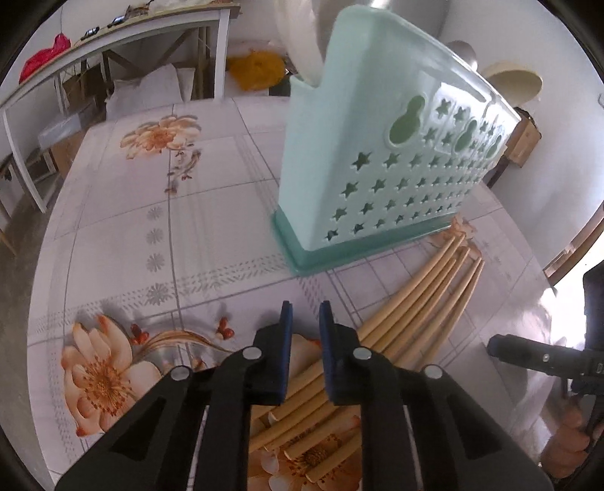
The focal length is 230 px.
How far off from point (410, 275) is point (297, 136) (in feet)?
0.415

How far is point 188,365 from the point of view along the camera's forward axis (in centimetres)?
10.1

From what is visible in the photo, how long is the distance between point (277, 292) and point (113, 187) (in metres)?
0.195

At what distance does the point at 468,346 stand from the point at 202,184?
254 millimetres

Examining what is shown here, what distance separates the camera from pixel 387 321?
0.130 m

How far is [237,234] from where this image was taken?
0.157 metres

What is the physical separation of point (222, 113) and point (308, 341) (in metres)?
0.313

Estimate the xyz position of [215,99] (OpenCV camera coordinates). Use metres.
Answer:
(-0.143, -0.256, 0.303)

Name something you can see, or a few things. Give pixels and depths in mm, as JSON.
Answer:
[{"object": "mint green utensil holder", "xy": [381, 165], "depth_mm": 95}, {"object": "flowered tablecloth", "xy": [124, 234], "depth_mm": 139}]

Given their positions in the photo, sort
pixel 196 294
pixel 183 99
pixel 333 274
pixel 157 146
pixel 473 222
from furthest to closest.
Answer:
pixel 183 99
pixel 473 222
pixel 157 146
pixel 333 274
pixel 196 294

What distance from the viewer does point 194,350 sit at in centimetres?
10.7

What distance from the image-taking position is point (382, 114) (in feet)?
0.231

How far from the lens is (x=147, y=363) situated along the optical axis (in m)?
0.095

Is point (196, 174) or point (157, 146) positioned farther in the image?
point (157, 146)

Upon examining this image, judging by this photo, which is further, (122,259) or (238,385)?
(122,259)

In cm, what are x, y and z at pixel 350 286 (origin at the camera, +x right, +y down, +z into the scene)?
(3.1, 2.0, 14.8)

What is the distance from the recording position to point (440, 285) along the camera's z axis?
0.157m

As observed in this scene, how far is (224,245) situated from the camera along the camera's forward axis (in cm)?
15.0
